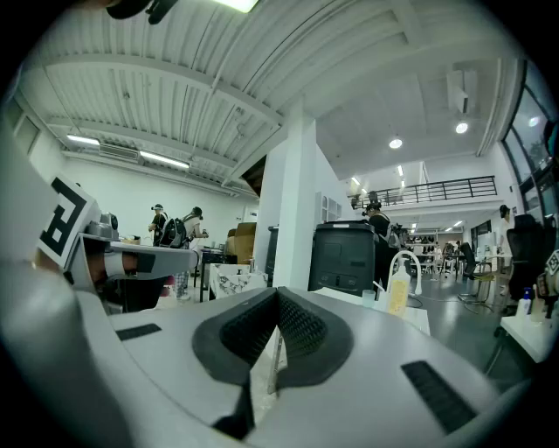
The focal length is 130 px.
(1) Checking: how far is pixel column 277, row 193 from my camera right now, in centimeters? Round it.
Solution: About 189cm.
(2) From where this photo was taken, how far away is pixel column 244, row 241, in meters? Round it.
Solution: I'd estimate 2.02m.
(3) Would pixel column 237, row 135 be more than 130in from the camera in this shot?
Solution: no
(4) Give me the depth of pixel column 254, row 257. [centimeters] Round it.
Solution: About 185cm from the camera.
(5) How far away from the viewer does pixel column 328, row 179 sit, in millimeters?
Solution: Somewhere near 3154mm.
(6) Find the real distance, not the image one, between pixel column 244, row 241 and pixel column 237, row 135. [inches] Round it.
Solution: Roughly 75in.
